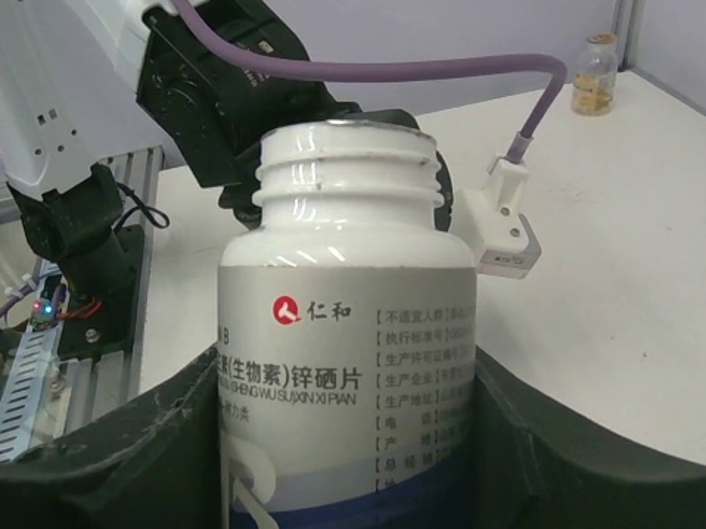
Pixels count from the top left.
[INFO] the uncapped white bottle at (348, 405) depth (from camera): 9.1 centimetres
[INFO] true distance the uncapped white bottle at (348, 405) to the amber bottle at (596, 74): 76.6 centimetres
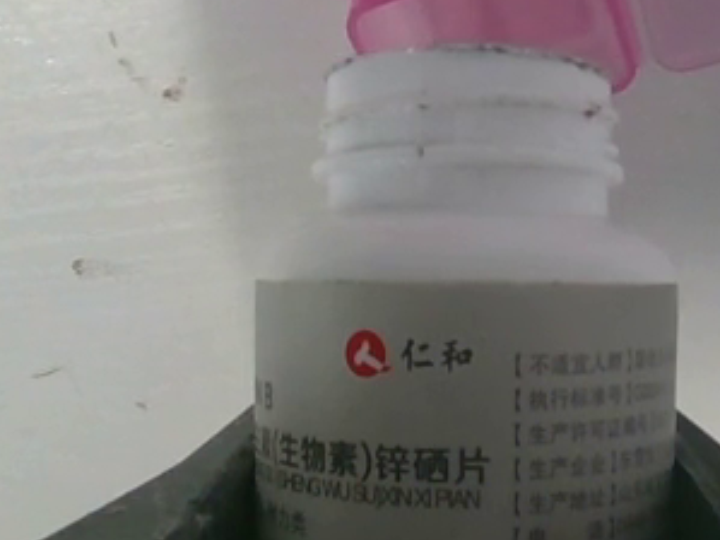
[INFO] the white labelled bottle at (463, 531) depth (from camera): 9.1 centimetres
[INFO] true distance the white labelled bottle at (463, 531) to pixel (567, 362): 1.9 centimetres
